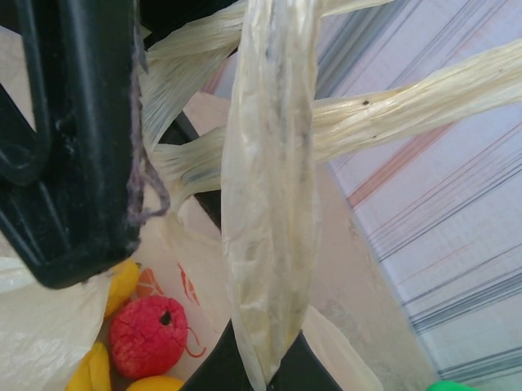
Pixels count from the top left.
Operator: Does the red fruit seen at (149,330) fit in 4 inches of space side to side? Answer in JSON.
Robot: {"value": true}
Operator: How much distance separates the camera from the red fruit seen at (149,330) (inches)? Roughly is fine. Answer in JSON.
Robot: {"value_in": 10}
